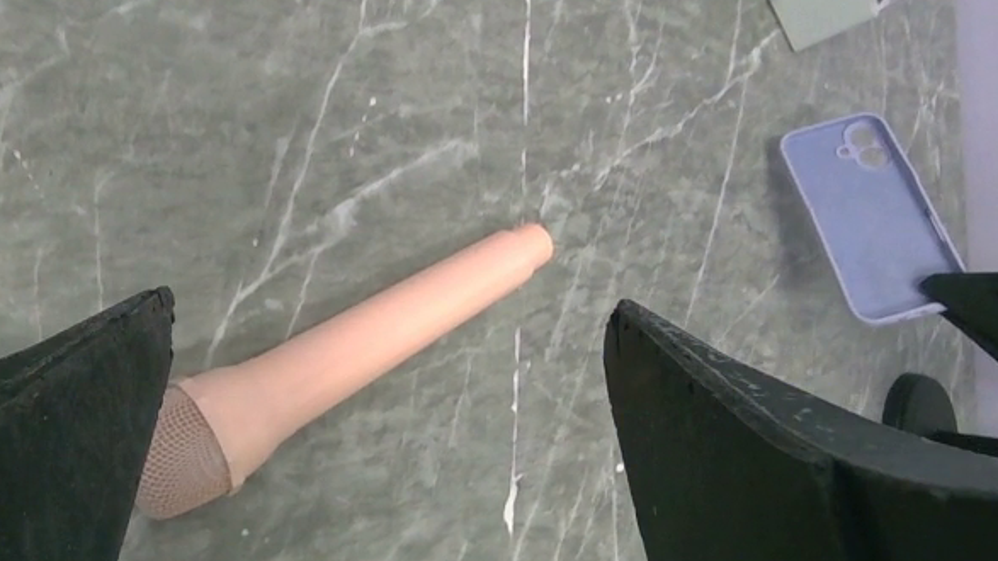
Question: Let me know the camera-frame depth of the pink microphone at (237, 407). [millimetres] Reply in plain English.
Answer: The distance between the lens and the pink microphone at (237, 407) is 274 millimetres.

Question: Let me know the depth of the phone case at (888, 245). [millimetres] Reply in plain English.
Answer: The distance between the lens and the phone case at (888, 245) is 496 millimetres.

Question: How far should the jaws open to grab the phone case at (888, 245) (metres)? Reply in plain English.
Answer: For the phone case at (888, 245), the width is 0.075 metres.

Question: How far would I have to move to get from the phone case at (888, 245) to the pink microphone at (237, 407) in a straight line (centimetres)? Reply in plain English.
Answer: The actual distance between the phone case at (888, 245) and the pink microphone at (237, 407) is close to 45.1 centimetres.

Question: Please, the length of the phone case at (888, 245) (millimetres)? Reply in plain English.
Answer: Tip to tip, the phone case at (888, 245) measures about 155 millimetres.

